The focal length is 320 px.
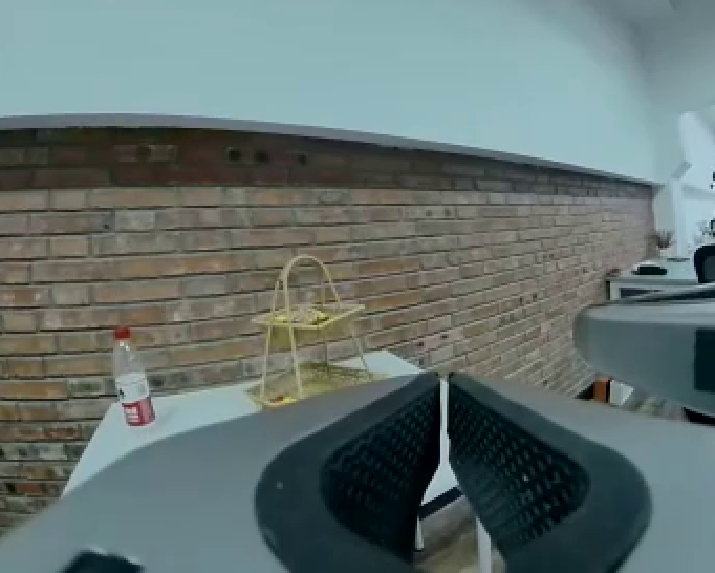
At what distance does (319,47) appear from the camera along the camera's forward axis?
2.469ft

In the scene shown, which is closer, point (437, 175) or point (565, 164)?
point (437, 175)

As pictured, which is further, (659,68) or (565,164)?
(659,68)

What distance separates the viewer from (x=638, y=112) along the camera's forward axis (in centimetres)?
158.1

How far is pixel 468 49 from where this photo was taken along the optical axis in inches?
36.83

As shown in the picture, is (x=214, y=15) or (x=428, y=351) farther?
(x=428, y=351)

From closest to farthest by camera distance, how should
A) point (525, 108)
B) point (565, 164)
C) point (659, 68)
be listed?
1. point (525, 108)
2. point (565, 164)
3. point (659, 68)

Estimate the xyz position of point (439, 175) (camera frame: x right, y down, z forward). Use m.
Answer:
(0.293, -0.408, 1.091)

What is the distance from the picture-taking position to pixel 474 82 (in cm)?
96.4

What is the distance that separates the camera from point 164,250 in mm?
811

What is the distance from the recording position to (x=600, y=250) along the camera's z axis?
1.594 meters

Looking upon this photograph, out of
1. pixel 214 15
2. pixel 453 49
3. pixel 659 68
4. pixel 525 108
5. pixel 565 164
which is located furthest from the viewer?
pixel 659 68

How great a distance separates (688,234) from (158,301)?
3.918m

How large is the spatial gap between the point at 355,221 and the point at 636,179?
7.068 feet

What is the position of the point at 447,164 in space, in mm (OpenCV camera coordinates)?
(330, -457, 1099)

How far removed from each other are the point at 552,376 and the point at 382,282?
44.12 inches

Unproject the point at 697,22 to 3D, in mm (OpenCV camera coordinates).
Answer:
(2732, -2117, 1059)

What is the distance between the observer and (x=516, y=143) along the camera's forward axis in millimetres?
1068

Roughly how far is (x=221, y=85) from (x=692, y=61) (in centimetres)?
336.4

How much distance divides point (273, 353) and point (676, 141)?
3.238 metres

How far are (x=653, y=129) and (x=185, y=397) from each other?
3440mm

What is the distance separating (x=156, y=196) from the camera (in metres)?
0.785

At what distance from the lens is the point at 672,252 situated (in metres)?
1.850
